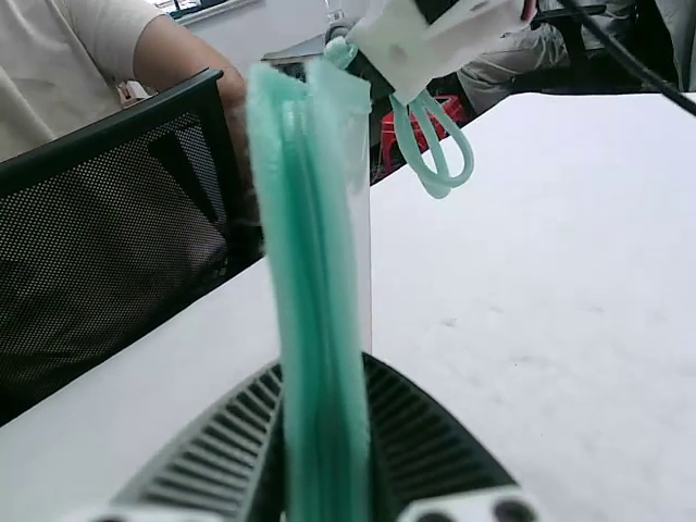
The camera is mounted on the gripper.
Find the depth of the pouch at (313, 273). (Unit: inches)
4.0 inches
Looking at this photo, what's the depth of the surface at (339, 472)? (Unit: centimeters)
10.3 centimeters
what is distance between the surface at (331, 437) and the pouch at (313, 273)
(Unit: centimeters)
3.4 centimeters
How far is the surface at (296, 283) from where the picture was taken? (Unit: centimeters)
10.2 centimeters
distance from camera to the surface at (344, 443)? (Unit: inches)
4.0 inches
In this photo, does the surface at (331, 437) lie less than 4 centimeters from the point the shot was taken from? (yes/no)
No
